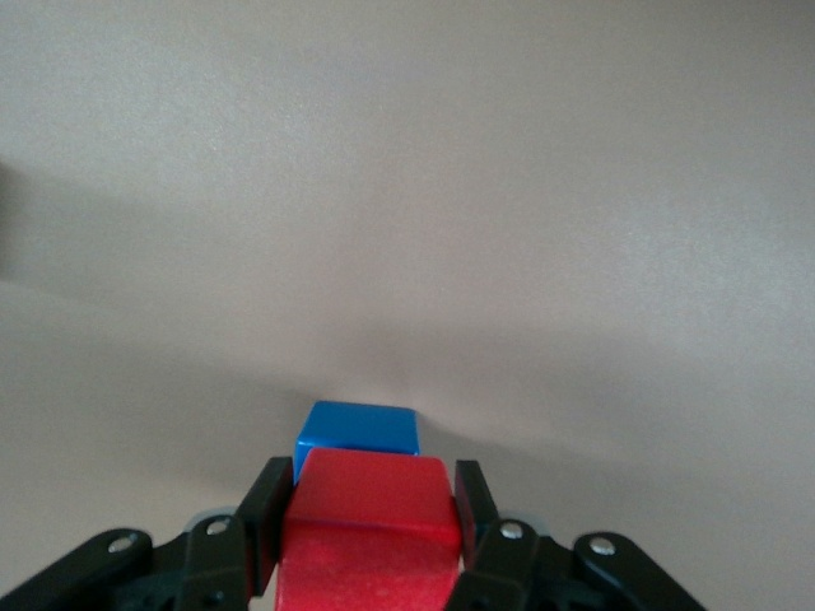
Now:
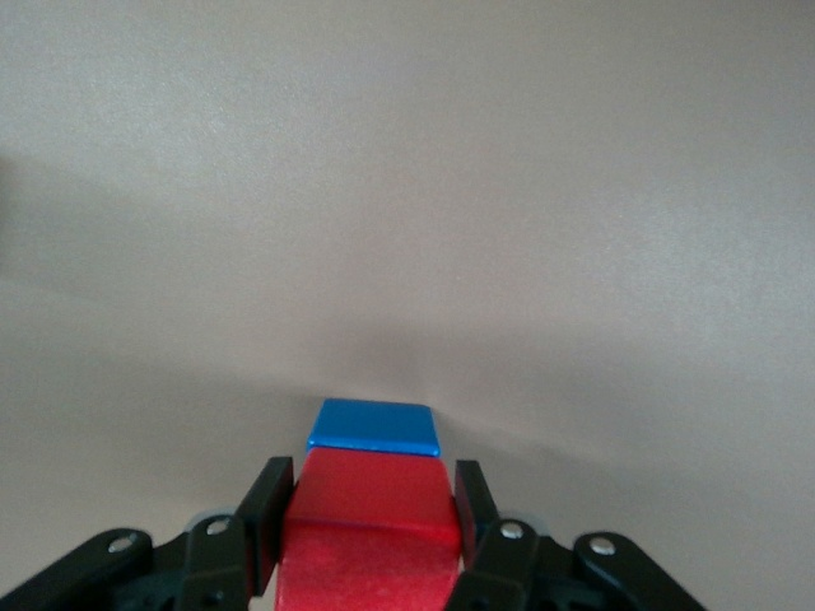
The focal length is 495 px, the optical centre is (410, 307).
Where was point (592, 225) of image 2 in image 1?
[572, 237]
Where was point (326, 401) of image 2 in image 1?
[318, 403]
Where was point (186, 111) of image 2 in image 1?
[187, 128]
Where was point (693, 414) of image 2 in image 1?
[669, 417]
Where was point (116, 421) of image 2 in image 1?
[120, 420]
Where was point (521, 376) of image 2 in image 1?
[504, 379]
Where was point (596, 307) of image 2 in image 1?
[576, 314]
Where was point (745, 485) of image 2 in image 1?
[720, 486]
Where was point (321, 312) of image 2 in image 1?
[314, 318]
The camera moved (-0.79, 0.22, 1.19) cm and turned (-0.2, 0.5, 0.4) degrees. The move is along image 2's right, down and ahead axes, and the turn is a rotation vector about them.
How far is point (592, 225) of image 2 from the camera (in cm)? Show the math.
Match in image 1: (572, 237)
Lens distortion: small
With the camera's turn undone = (572, 237) rotated by (0.2, -0.5, -0.4) degrees = (567, 234)
Disparity in x = 567 − 592 = -25 px
Pixels from centre = 567 − 410 = 157 px
Depth = (focal length × move right − pixels from centre × move ahead) ÷ disparity = (495 × (-0.79) − 157 × 1.19) ÷ (-25) = (-391.05 − 186.83) ÷ (-25) = -577.88 ÷ (-25) = 23.1 cm
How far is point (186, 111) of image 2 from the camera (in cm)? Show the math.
Match in image 1: (187, 128)
Lens distortion: small
With the camera's turn undone = (187, 128) rotated by (0.2, -0.5, -0.4) degrees = (180, 127)
Disparity in y = 127 − 111 = 16 px
Pixels from centre = 127 − 307 = -180 px
Depth = (focal length × move down − pixels from centre × move ahead) ÷ disparity = (495 × 0.22 − (-180) × 1.19) ÷ 16 = (108.9 − (-214.2)) ÷ 16 = 323.1 ÷ 16 = 20.2 cm
